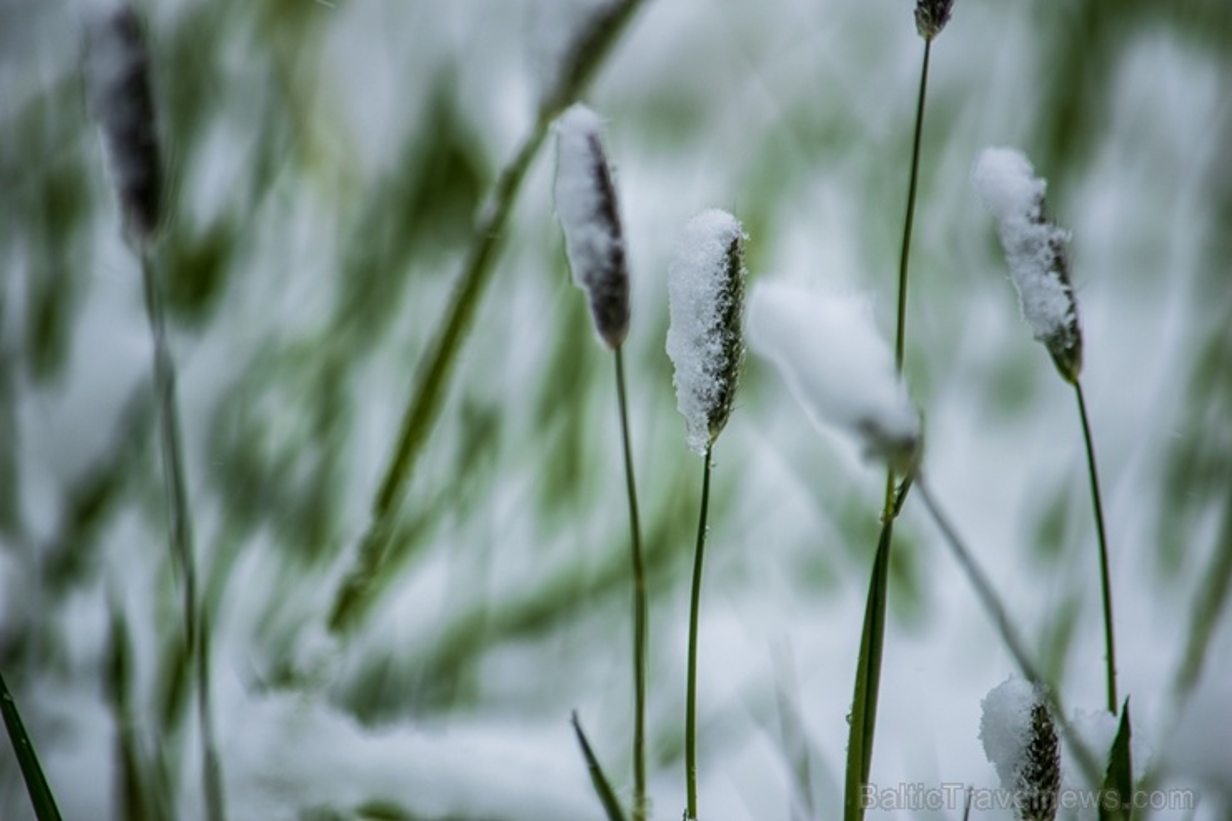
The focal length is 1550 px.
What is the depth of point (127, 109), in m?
0.285
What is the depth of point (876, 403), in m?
0.227
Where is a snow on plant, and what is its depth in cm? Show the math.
Position in the image: (591, 222)
Opposite edges: (571, 107), (615, 347)
Apparent size = sqrt((615 - 571)^2 + (347 - 107)^2) = 244 px
True size ≈ 4.3 cm
Depth = focal length * true size / apparent size = 1550 * 4.3 / 244 = 27.3 cm
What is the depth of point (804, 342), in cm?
24.4
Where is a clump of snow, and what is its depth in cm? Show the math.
Position in the image: (706, 322)
Opposite edges: (700, 453), (713, 208)
Apparent size = sqrt((713 - 700)^2 + (453 - 208)^2) = 245 px
True size ≈ 4.2 cm
Depth = focal length * true size / apparent size = 1550 * 4.2 / 245 = 26.6 cm
